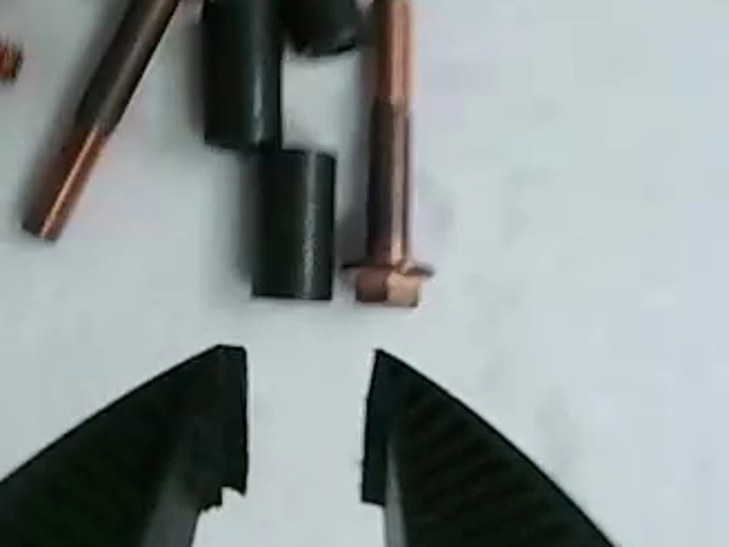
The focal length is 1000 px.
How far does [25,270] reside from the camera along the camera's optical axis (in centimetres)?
21.4

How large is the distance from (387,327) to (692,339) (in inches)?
2.88

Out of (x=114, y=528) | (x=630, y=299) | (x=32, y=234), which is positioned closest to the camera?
(x=114, y=528)

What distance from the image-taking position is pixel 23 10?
0.219m

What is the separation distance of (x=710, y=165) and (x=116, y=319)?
0.145 meters

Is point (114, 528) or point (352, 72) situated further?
point (352, 72)

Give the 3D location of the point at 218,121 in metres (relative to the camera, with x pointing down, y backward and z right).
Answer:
(-0.033, -0.212, -0.031)

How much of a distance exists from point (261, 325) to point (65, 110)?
6.5 cm

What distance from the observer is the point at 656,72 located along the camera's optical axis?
24.7 centimetres

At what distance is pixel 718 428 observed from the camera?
242 millimetres

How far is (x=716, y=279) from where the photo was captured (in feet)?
0.804

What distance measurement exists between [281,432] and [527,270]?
0.225 ft

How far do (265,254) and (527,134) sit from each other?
0.070 m

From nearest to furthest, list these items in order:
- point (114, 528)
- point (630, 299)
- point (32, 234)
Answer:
1. point (114, 528)
2. point (32, 234)
3. point (630, 299)

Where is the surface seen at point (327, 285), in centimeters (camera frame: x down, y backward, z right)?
(0.3, -22.0, -0.8)

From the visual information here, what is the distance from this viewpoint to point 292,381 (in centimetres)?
22.4

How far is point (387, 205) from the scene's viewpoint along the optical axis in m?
0.223

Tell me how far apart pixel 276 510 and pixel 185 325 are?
0.045 meters

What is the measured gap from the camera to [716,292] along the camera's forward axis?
0.803 feet

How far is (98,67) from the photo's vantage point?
0.702ft

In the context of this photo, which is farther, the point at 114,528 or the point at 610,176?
the point at 610,176

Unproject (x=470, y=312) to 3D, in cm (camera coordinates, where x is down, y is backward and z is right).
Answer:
(0.9, -23.3, 2.4)
